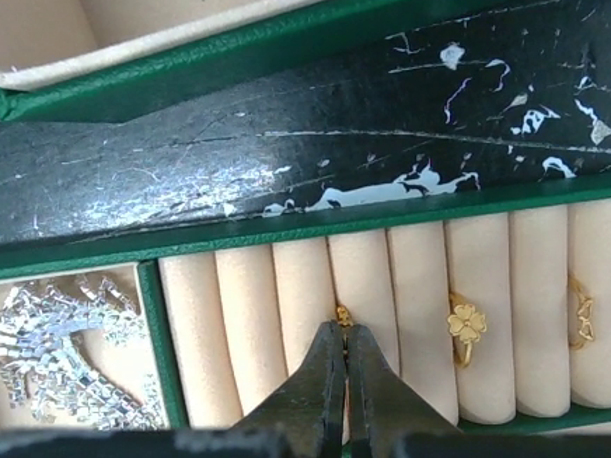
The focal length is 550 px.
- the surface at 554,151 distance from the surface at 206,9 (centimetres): 10
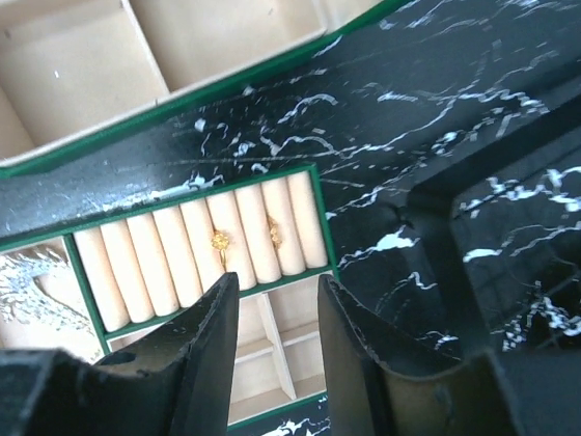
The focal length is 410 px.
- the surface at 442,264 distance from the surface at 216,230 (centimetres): 14
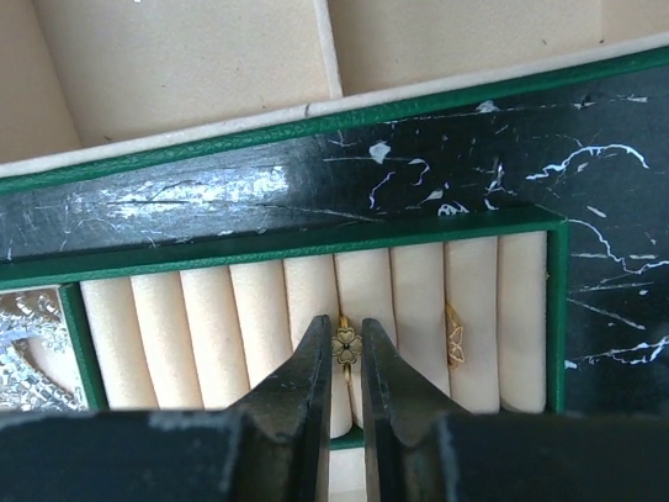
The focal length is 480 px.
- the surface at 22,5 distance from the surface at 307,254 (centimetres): 10
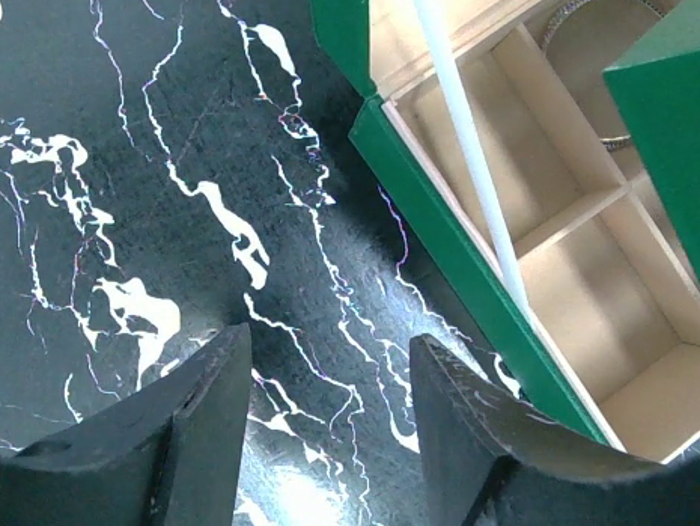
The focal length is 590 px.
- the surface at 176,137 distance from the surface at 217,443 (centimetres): 18
